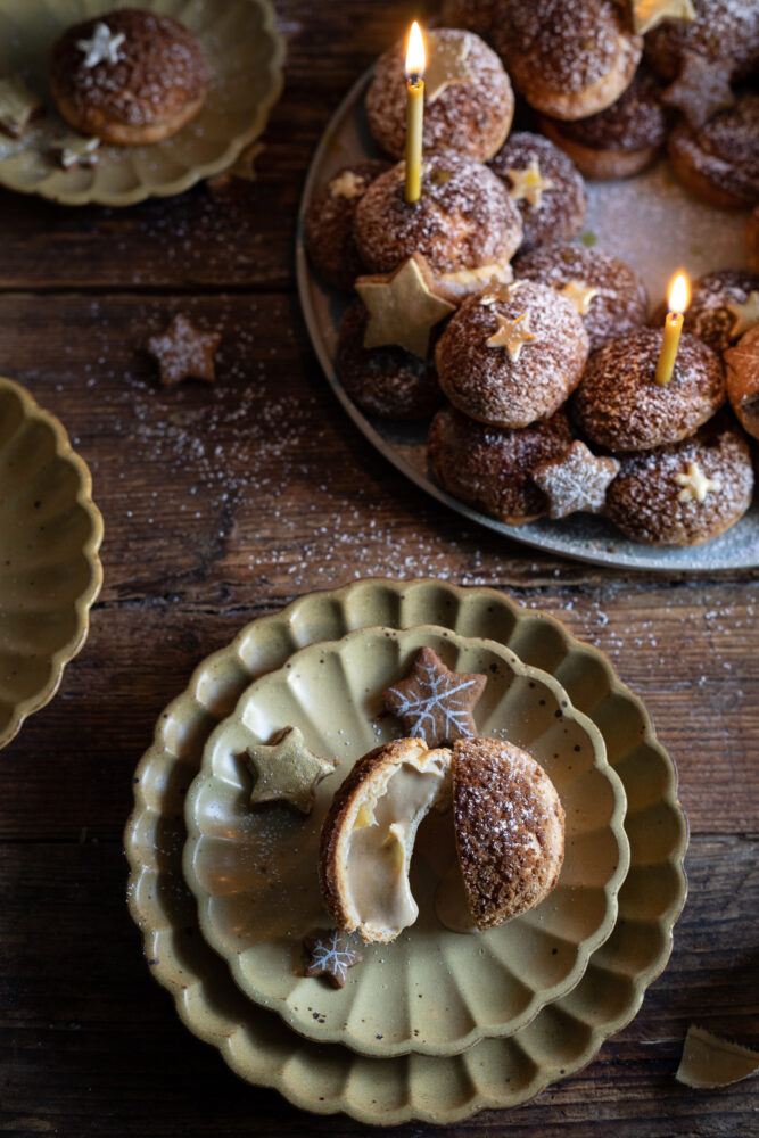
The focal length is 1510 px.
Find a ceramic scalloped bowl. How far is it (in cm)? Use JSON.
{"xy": [488, 1057], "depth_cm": 54.6}
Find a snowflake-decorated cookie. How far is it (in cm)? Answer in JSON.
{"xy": [436, 700], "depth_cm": 56.6}
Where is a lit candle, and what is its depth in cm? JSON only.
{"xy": [413, 112], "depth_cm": 60.2}
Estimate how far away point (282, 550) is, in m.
0.66
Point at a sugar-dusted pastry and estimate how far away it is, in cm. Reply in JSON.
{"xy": [378, 836], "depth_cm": 53.8}
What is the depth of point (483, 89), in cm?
65.4
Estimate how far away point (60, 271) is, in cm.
71.7
